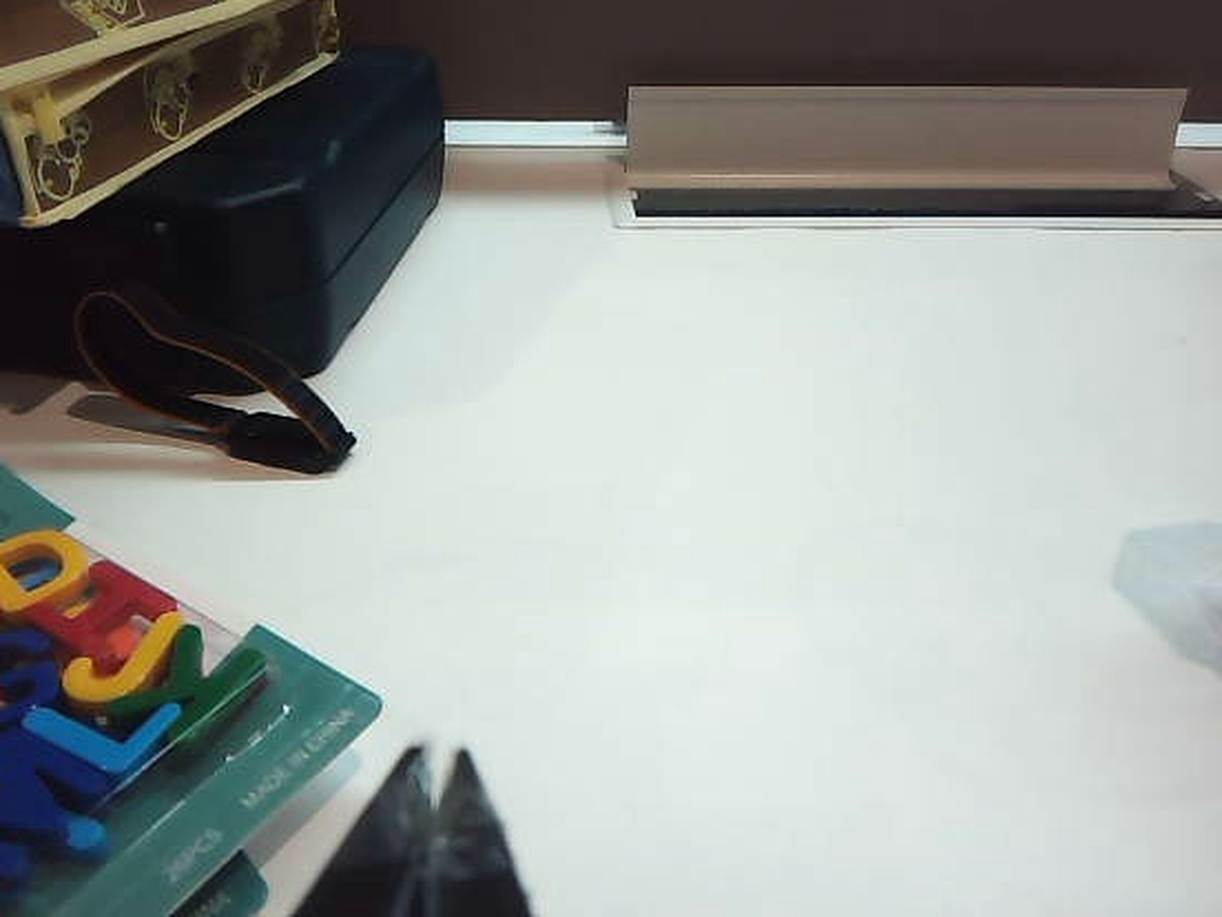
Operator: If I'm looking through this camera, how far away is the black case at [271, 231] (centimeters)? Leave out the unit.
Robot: 40.6
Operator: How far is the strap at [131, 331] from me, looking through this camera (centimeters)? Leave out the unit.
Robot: 40.7
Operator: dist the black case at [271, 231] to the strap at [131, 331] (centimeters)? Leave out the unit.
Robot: 6.9
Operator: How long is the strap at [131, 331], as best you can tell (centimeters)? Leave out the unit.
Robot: 12.0
